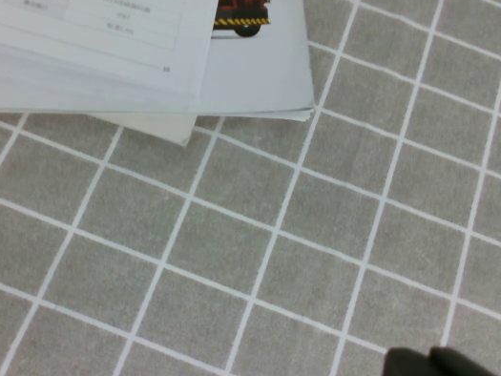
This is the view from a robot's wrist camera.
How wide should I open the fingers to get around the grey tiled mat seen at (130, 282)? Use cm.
4
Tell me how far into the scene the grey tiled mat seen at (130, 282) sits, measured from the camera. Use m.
0.29
